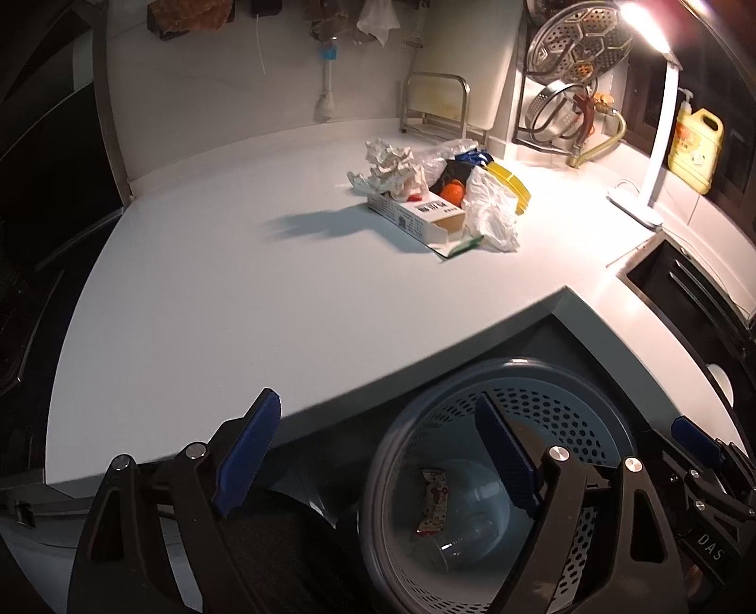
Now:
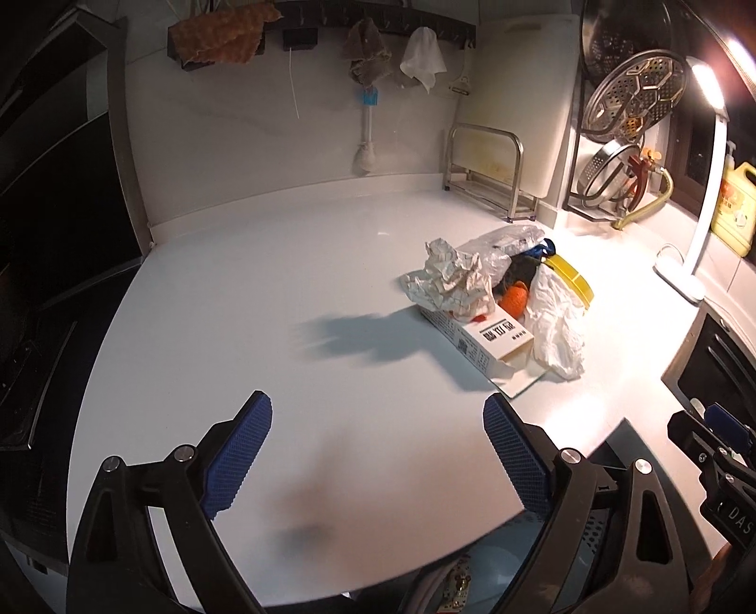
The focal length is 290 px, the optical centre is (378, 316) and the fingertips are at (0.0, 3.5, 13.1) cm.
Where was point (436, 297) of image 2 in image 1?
[374, 180]
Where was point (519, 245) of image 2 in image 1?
[453, 151]
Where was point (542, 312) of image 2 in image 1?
[476, 200]
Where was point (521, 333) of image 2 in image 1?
[453, 209]
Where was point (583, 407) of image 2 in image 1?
[519, 271]
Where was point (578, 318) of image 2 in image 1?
[510, 205]
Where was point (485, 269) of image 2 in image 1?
[419, 163]
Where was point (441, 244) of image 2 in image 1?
[377, 141]
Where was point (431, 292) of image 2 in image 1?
[371, 179]
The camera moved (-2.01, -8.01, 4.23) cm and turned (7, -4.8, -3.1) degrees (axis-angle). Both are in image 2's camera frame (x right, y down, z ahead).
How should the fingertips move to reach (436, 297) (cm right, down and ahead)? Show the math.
In image 1: (374, 180)
Lens distortion: too large to triangulate
Depth ≈ 22.3 cm
Right of the camera = (x - centre x) · depth / focal length = (436 - 378) · 22.3 / 290 = 4.5 cm
Down from the camera = (y - centre y) · depth / focal length = (297 - 316) · 22.3 / 290 = -1.5 cm
Offset = (right, down, depth) - fingertips = (4.5, -1.5, 22.3) - (0.0, 3.5, 13.1) = (4.5, -5.0, 9.2) cm
Between the fingers? no
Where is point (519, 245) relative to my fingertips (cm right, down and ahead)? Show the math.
In image 1: (453, 151)
Lens distortion: too large to triangulate
Depth ≈ 26.1 cm
Right of the camera ≈ 14.2 cm
Down from the camera ≈ -7.1 cm
Offset = (right, down, depth) - fingertips = (14.2, -7.1, 26.1) - (0.0, 3.5, 13.1) = (14.2, -10.6, 13.0) cm
Between the fingers? no
